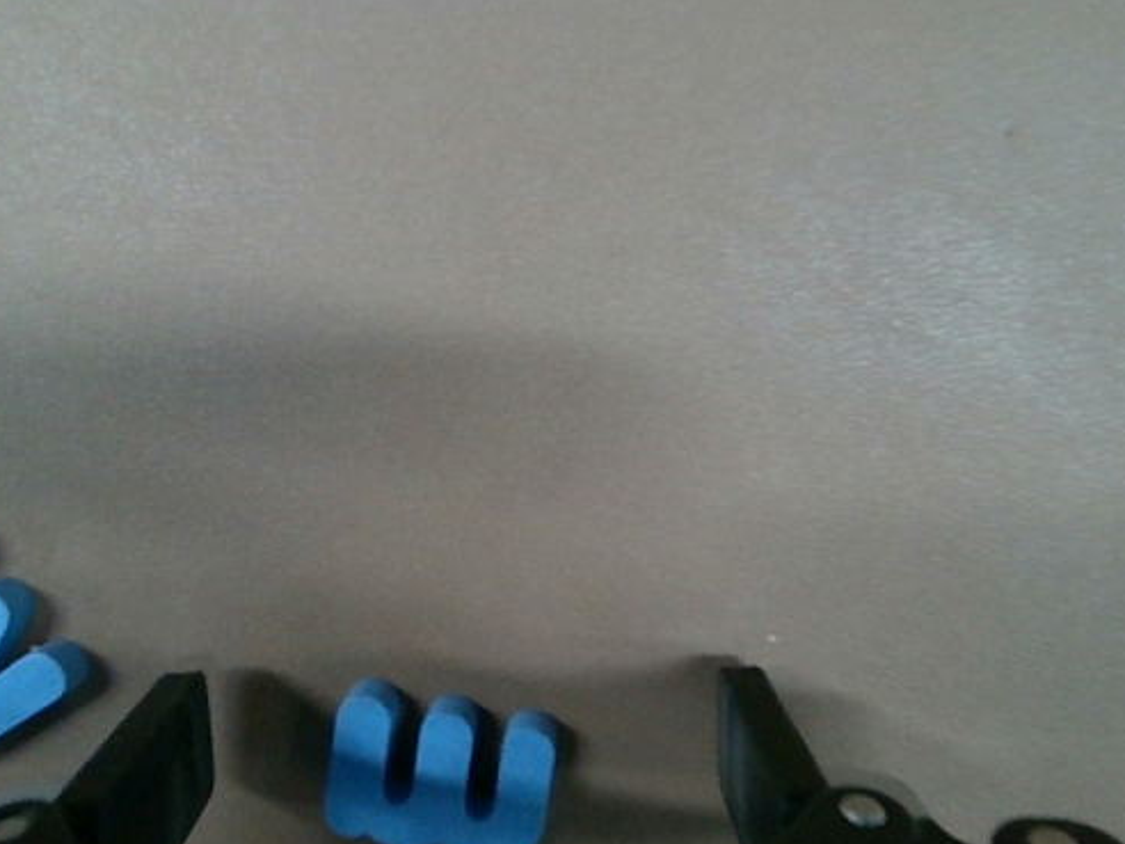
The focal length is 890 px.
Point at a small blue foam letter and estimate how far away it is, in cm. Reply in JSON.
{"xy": [497, 829], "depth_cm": 14.2}
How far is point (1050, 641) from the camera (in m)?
0.145
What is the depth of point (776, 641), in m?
0.148
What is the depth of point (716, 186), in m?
0.148
